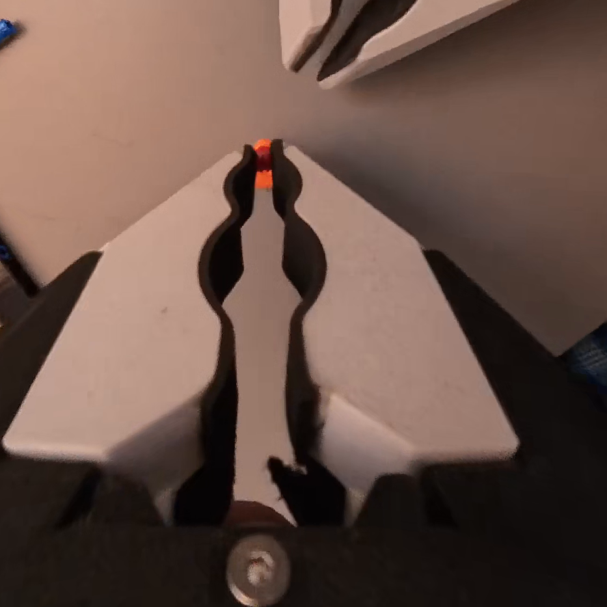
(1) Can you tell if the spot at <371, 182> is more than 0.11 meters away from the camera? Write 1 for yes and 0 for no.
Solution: 1
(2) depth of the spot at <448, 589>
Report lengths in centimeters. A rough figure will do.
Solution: 6 centimeters
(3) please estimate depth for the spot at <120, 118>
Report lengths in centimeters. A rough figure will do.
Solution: 16 centimeters
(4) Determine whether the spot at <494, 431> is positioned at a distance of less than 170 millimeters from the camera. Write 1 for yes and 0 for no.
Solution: 1
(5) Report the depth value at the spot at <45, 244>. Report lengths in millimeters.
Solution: 174 millimeters
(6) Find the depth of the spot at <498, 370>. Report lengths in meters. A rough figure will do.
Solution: 0.08 meters
